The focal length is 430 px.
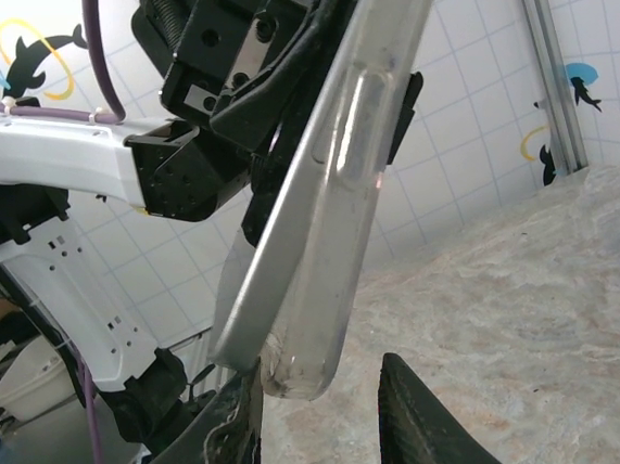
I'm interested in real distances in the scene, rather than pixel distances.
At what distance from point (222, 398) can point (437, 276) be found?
0.628 metres

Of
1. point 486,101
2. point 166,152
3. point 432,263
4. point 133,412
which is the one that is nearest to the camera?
point 166,152

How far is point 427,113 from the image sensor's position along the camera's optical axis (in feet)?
2.516

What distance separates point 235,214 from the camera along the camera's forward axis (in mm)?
783

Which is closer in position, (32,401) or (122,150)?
(122,150)

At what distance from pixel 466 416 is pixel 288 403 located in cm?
22.6

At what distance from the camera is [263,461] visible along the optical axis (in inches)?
19.19

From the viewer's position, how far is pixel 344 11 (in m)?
0.095

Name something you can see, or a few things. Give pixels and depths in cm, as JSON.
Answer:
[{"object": "case wall", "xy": [356, 145], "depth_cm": 6.9}]

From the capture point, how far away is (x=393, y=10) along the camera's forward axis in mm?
66

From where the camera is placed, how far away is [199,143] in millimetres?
262

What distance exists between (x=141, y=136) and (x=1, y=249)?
20.9 cm

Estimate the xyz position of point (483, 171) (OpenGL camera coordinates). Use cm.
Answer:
(33.6, 11.7, -81.5)

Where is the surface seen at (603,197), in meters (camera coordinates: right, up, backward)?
(0.457, 0.053, -0.650)

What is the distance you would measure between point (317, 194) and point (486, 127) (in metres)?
0.812

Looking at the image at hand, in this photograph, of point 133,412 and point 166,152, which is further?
point 133,412

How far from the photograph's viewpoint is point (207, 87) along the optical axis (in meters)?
0.176

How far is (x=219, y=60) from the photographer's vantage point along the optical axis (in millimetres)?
169
